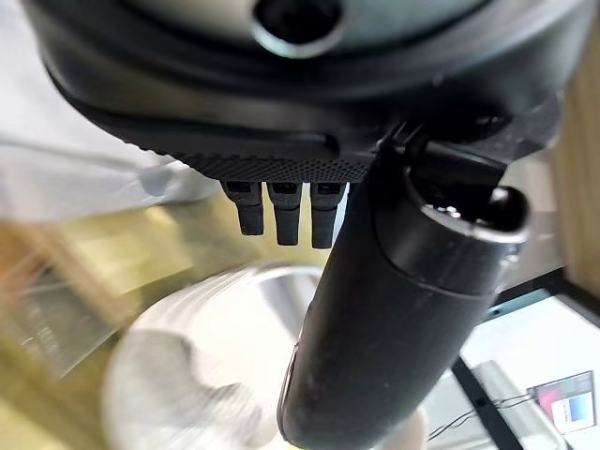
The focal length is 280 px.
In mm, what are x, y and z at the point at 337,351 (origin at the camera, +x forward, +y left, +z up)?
(66, -6, -27)

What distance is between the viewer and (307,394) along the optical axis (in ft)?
0.26

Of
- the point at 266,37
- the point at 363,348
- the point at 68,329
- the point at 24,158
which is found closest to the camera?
the point at 266,37

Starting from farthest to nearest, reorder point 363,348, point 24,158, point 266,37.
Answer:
point 24,158
point 363,348
point 266,37

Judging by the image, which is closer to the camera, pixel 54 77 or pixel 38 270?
pixel 54 77

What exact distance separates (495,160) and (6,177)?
15.2 centimetres

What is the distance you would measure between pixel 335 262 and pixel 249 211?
0.357 ft

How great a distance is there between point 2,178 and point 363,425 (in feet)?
0.48

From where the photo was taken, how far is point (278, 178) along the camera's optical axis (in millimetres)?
92

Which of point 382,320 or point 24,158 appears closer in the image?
point 382,320

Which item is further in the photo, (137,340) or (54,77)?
(137,340)

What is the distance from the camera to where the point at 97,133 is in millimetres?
128

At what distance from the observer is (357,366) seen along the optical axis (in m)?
0.07

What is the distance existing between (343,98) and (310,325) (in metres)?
0.05

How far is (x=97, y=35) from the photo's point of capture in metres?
0.04

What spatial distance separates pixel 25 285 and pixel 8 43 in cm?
10.1

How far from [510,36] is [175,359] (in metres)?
0.20

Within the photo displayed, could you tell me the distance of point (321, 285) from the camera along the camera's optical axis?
7.1 centimetres

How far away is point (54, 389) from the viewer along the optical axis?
0.592 feet

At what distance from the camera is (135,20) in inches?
1.51

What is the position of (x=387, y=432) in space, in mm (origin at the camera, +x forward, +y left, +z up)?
(80, -21, -55)

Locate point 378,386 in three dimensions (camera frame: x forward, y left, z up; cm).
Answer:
(6.7, -1.5, -3.6)

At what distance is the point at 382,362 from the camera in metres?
0.06
